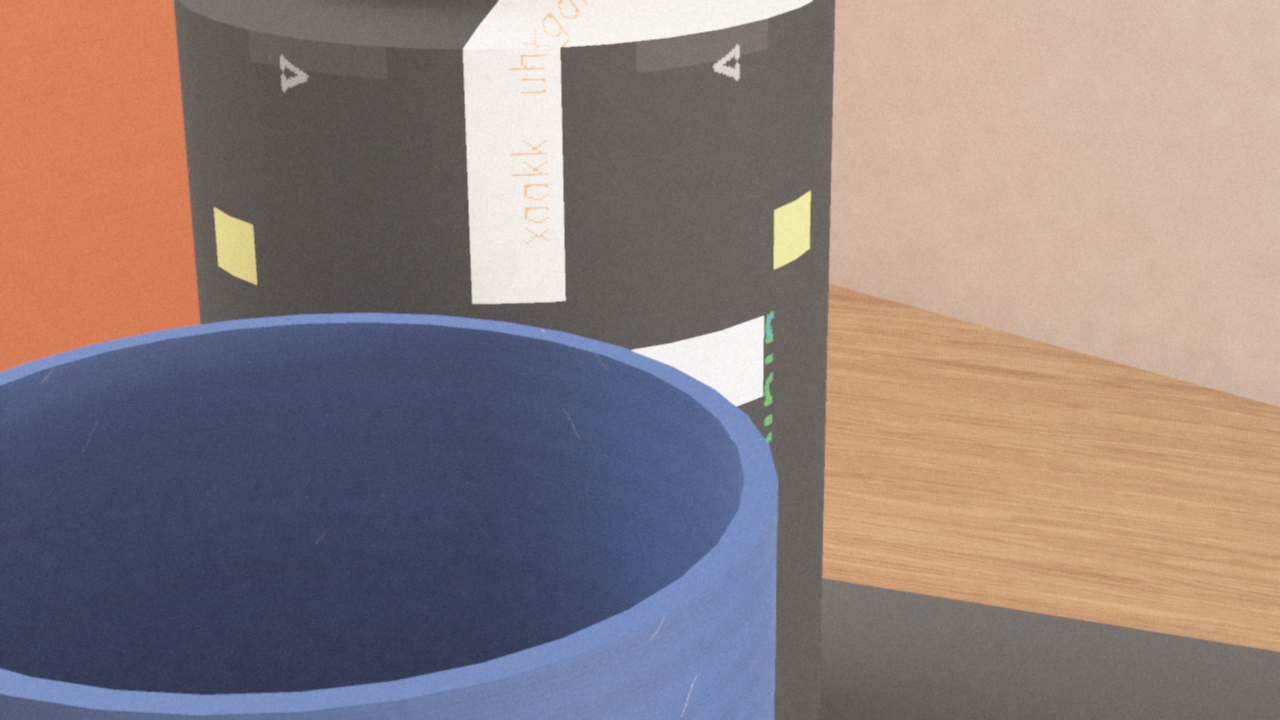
Prompt: Can you tell me whether pixel (1225, 440) or pixel (414, 551) is closer to the camera? Answer in a sentence.
Response: When pixel (1225, 440) and pixel (414, 551) are compared by distance to the camera, the closer is pixel (414, 551).

Prompt: Is it more than 70 cm from the camera to pixel (289, 257)?
Response: no

Prompt: Say which is nearer to the lens: pixel (991, 431) or pixel (407, 508). Answer in a sentence.
Response: Of the two, pixel (991, 431) and pixel (407, 508), the one nearest the camera is pixel (407, 508).

Prompt: How far back from the lens is pixel (490, 389)? Answer in a sentence.
Response: From where the picture was taken, pixel (490, 389) is about 24.6 cm away.

Prompt: Pixel (569, 113) is less than 10 cm from camera, true?
Response: no

Prompt: Q: distance between pixel (1225, 440) and pixel (407, 508)? Answer in a sentence.
Response: In the real scene, pixel (1225, 440) and pixel (407, 508) are separated by 379.0 cm, point to point.

